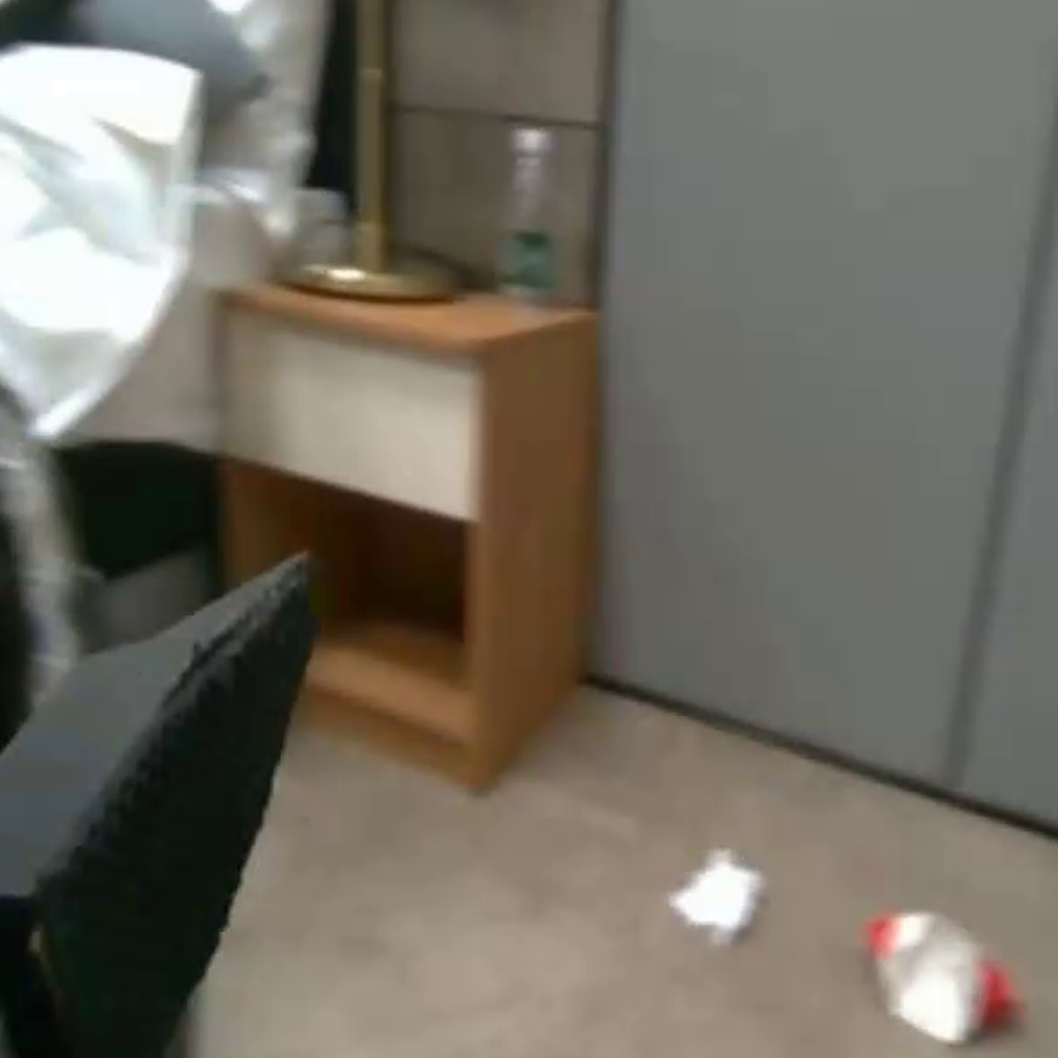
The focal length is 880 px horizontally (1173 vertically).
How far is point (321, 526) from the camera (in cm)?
130.0
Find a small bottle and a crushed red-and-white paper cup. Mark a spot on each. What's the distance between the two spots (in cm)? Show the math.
Small bottle: pixel (528, 245), depth: about 111.4 cm
Crushed red-and-white paper cup: pixel (952, 992), depth: about 81.5 cm
Difference in the image plane: about 74.4 cm
Depth difference = 111.4 - 81.5 = 29.9 cm
Straight-line distance = sqrt(difference in the image plane^2 + depth difference^2) = sqrt(74.4^2 + 29.9^2) = 80.2 cm
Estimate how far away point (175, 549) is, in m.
1.07
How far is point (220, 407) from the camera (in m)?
1.08
